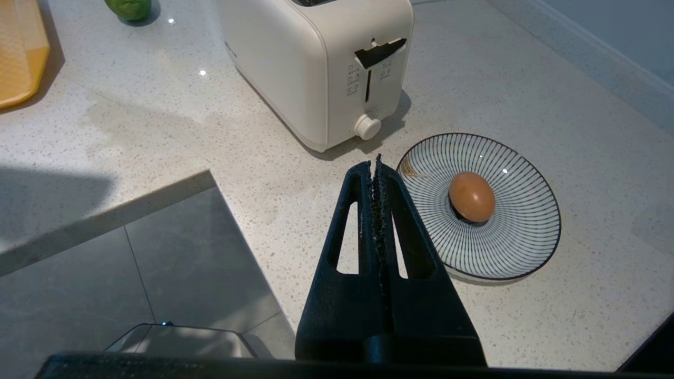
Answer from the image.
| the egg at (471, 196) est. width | 5.3 centimetres |
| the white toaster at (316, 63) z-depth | 29.4 centimetres |
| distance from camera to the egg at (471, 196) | 35.9 centimetres |
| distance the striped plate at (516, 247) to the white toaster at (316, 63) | 28.1 centimetres |
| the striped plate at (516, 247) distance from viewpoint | 36.3 centimetres |
